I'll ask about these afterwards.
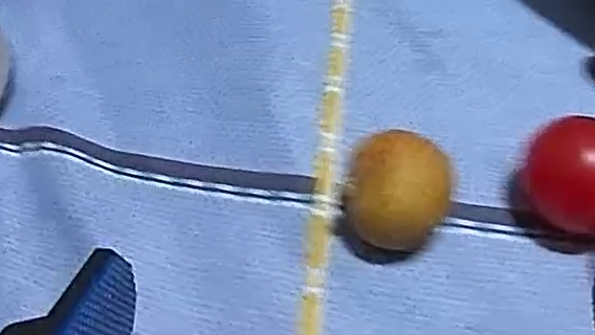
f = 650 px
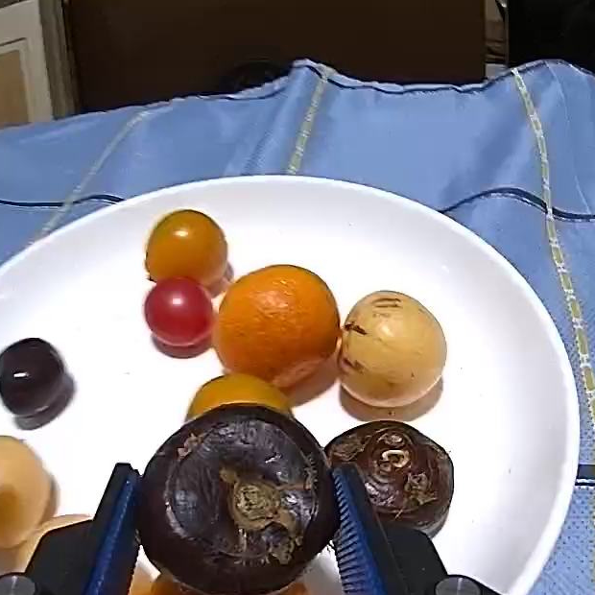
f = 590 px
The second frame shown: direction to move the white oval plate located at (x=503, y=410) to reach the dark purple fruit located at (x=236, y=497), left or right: left
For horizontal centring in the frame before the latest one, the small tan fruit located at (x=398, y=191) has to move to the left.
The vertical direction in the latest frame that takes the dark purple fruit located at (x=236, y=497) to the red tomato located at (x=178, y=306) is up.
